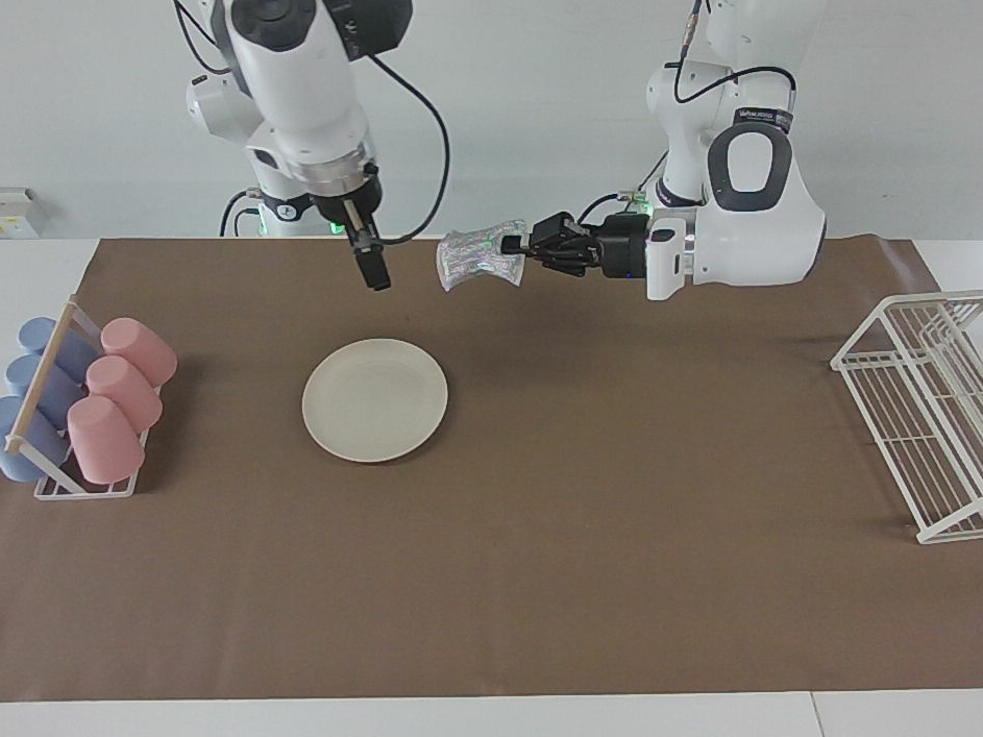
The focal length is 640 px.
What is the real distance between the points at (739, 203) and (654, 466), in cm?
44.0
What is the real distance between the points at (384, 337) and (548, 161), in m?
0.991
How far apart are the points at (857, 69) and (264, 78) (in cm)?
170.6
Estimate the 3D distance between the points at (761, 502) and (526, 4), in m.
1.224
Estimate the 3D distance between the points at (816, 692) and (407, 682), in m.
0.506
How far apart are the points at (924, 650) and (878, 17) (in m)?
1.462
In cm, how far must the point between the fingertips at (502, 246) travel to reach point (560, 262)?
7.6
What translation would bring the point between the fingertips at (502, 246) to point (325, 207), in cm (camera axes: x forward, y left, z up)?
-14.2, 18.5, 1.4
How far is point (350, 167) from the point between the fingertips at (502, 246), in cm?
25.1
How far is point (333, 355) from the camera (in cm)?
105.3
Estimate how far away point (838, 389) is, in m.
1.053
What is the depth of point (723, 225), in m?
0.682
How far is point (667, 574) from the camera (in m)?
0.877
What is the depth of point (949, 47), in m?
1.622
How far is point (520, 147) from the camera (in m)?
1.828
